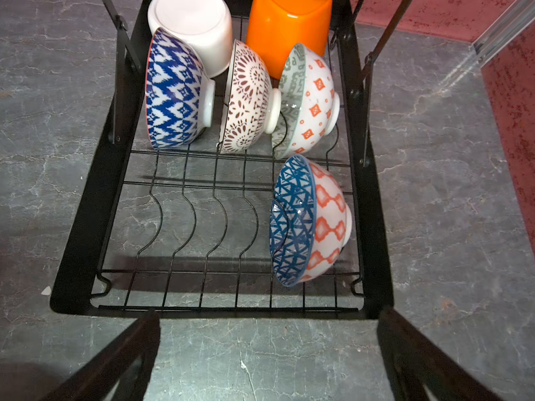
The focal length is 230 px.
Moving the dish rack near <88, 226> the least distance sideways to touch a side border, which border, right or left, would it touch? Left
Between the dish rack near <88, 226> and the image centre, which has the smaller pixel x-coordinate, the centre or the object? The object
